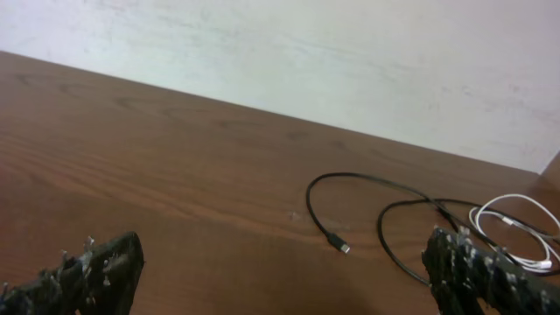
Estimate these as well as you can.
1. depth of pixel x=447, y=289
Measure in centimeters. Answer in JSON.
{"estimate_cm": 8.4}
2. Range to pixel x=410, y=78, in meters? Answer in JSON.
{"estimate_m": 0.548}
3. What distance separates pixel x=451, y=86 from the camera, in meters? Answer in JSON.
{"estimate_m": 0.546}
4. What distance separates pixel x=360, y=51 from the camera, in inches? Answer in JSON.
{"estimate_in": 21.1}
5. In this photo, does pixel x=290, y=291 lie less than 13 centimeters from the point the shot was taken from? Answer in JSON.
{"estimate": false}
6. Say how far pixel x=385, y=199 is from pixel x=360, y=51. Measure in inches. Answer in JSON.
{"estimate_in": 11.3}
